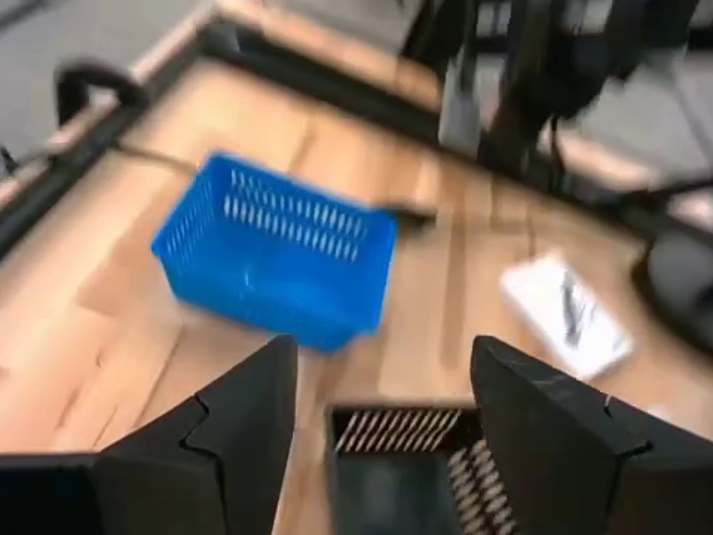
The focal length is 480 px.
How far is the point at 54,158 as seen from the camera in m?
0.36

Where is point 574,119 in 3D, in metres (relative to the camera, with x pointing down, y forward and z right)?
(-0.152, 0.501, 0.224)

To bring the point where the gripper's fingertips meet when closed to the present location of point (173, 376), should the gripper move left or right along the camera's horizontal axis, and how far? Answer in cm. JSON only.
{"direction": "left", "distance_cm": 12.5}

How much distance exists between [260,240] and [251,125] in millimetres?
153

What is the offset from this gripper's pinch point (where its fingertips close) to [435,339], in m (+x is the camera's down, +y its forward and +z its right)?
(0.039, 0.287, 0.058)

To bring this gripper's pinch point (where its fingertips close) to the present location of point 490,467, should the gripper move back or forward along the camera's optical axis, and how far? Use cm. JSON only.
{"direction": "forward", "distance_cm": 18.6}

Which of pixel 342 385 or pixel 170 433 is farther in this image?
pixel 342 385

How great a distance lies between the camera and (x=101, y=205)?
36.7cm

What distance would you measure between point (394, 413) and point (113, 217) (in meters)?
0.26

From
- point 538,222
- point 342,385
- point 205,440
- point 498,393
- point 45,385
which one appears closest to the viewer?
point 205,440

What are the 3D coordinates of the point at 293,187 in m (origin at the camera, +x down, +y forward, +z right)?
(-0.062, 0.376, -0.050)

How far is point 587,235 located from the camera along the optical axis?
564 millimetres

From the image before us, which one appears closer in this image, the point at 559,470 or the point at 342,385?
the point at 559,470

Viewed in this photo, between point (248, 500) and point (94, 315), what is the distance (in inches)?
11.41

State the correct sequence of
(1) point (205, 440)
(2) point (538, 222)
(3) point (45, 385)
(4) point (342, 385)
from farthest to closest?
(2) point (538, 222) → (4) point (342, 385) → (3) point (45, 385) → (1) point (205, 440)

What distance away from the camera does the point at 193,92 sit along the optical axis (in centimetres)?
48.8

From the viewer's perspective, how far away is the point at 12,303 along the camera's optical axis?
0.30 metres

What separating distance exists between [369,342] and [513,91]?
31.7 cm

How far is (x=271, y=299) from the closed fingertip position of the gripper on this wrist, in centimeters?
20.4

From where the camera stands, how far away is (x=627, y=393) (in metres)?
0.43

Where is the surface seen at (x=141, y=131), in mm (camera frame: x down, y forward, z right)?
(-123, 430, -195)

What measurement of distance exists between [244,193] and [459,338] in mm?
213

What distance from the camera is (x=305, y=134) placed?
50.6cm

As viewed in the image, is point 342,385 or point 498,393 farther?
point 342,385

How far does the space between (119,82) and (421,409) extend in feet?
1.24

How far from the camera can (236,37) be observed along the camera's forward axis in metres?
0.55

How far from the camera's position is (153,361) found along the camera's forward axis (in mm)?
306
